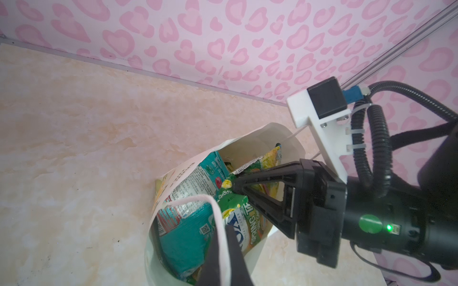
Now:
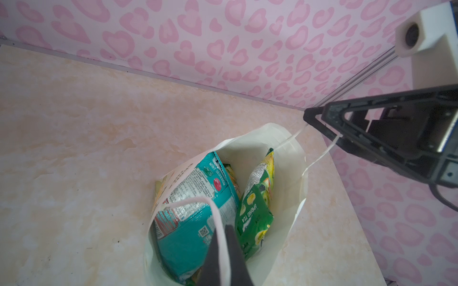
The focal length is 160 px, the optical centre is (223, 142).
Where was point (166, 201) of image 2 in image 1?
[168, 198]
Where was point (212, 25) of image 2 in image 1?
[213, 24]
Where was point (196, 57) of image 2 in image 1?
[196, 56]
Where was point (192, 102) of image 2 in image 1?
[192, 102]
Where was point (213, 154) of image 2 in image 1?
[215, 153]
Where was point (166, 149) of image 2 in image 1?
[166, 149]
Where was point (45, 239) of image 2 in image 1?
[45, 239]
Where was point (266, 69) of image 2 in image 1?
[266, 69]
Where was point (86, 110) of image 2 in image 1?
[86, 109]
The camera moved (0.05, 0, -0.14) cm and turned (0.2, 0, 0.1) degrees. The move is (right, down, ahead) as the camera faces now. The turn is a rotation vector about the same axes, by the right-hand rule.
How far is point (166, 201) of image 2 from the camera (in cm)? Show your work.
Match in image 1: (168, 198)
Lens distortion: small
With the camera's turn undone = (168, 198) rotated by (-0.2, 0, -0.1) degrees = (168, 199)
Disparity in x = 168 - 166 = 2 px, too small to triangulate
Depth: about 20.9 cm
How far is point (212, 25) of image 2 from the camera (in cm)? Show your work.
Match in image 1: (213, 24)
Lens distortion: small, but non-square pixels can throw off triangulation
Depth: about 44.3 cm
